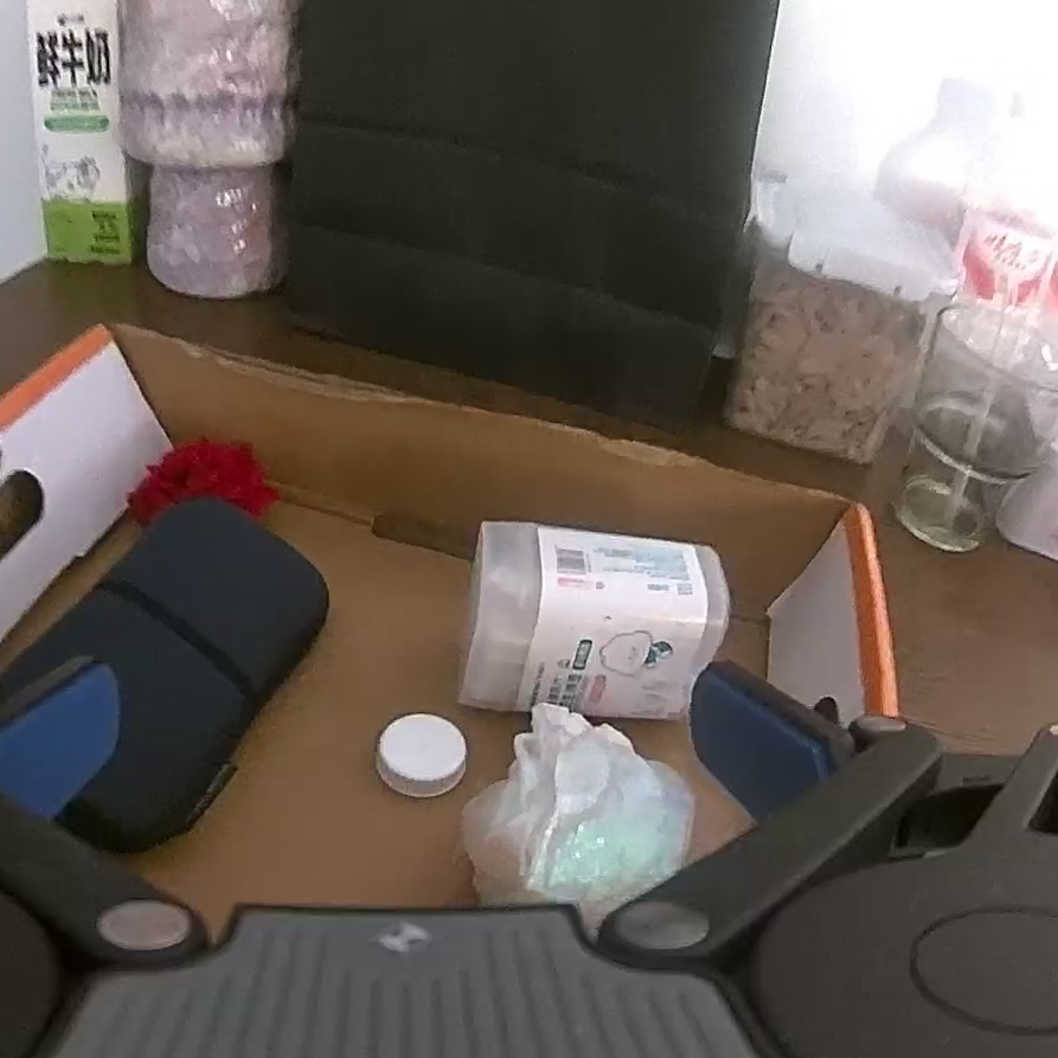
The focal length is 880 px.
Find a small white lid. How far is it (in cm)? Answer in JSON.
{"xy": [421, 750], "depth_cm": 28.0}
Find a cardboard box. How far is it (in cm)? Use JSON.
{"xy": [389, 482], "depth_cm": 37.4}
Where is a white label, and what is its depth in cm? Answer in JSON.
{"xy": [619, 632], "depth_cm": 27.2}
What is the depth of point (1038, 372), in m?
0.409
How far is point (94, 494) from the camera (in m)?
0.360
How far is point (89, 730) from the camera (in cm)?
11.2
